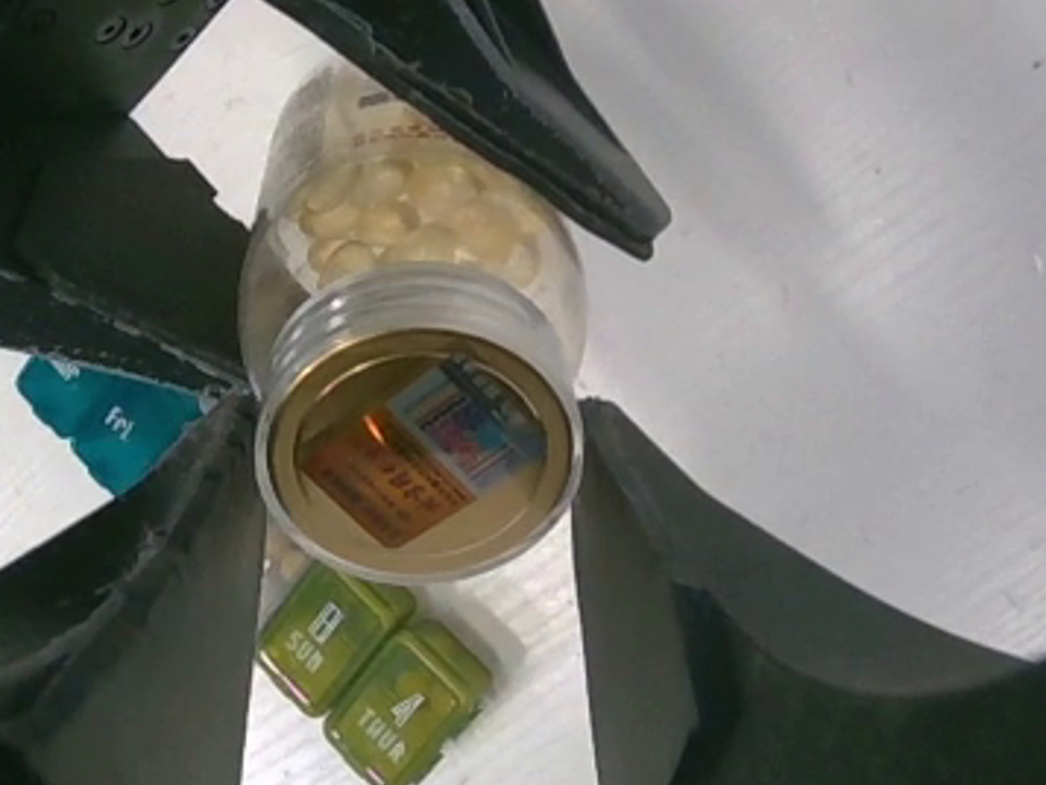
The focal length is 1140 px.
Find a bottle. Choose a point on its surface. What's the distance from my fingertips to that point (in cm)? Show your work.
Where the fingertips would meet: at (424, 422), depth ≈ 14.9 cm
Bottle: at (414, 294), depth ≈ 13.4 cm
Ahead = object depth - fingertip depth = 13.4 - 14.9 = -1.5 cm
Right of the fingertips ≈ -0.1 cm
Down from the fingertips ≈ -1.7 cm
Total distance = sqrt(ahead^2 + right^2 + down^2) = sqrt((-1.5)^2 + (-0.1)^2 + (-1.7)^2) = 2.3 cm
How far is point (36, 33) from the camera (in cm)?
16.3
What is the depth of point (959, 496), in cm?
27.1
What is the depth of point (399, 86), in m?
0.149
